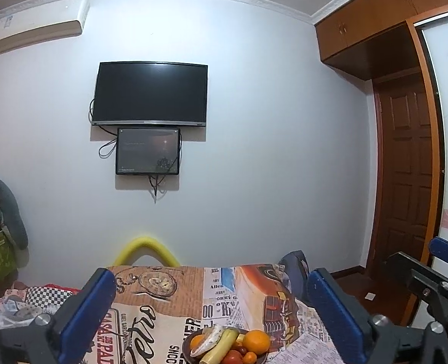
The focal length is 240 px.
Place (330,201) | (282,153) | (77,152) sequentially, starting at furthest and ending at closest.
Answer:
(330,201) → (282,153) → (77,152)

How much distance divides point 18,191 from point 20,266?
55.6cm

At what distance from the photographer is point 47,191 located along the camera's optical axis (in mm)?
1215

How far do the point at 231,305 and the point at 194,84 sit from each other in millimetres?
1296

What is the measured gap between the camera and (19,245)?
1075 mm

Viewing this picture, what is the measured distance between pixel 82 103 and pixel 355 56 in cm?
212.0

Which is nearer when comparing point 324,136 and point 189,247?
point 189,247

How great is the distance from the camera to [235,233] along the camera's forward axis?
64.00 inches

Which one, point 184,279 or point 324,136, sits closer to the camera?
point 184,279

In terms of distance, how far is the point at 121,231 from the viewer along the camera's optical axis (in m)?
1.386

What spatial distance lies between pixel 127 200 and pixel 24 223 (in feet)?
2.608

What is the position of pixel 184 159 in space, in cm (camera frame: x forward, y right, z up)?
(149.8, -25.3, 14.6)

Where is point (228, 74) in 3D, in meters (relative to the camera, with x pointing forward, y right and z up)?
(1.565, 0.035, 0.773)

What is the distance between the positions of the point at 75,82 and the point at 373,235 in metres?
2.848

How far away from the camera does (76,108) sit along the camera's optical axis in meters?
1.263

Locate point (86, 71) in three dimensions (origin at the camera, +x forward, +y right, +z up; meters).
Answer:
(1.266, -0.910, 0.775)

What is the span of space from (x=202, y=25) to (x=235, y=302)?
1.789 meters

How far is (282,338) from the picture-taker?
47.7cm

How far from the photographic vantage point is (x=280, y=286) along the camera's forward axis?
29.25 inches

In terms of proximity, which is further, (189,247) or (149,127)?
(189,247)

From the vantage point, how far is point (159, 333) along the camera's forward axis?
48.4 centimetres

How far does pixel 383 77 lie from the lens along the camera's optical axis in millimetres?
1760

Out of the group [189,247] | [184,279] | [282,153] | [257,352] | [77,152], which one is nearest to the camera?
[257,352]
